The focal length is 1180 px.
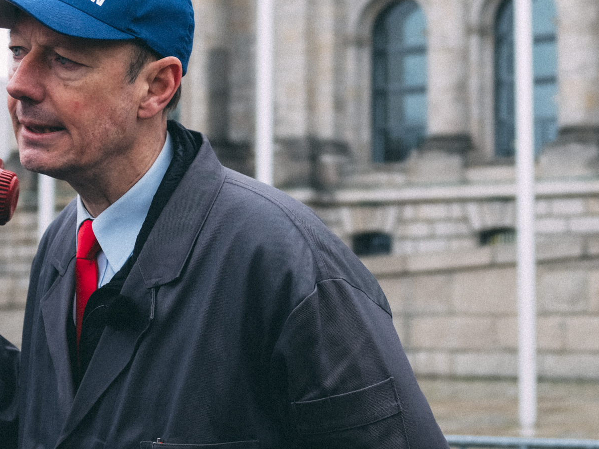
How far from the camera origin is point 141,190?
205cm

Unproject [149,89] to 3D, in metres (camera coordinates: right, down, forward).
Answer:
(-0.26, -0.23, 2.01)

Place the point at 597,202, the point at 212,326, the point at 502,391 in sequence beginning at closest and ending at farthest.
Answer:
the point at 212,326 → the point at 502,391 → the point at 597,202

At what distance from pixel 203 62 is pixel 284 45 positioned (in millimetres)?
2321

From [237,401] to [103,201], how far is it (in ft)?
1.60

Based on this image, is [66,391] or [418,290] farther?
[418,290]

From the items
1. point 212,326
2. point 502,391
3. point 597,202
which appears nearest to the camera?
point 212,326

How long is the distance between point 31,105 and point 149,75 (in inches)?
8.2

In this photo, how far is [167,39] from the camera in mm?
1978

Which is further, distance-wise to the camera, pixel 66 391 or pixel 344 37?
pixel 344 37

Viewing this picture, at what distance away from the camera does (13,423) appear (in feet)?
7.51

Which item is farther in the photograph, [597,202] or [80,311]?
[597,202]

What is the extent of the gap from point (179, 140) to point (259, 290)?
0.42m

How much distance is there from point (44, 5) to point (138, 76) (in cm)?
20

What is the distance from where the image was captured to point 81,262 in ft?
6.88

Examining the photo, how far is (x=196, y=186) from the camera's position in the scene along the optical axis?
6.47ft

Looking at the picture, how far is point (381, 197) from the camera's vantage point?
1095 inches

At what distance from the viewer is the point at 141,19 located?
1.93m

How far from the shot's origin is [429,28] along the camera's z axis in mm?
28417

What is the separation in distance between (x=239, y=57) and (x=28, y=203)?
6670 mm

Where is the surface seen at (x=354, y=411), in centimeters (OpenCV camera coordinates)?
(8, 28, 179)

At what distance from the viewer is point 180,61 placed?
2.03m

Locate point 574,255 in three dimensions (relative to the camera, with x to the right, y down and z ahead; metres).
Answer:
(4.27, 0.47, 18.98)
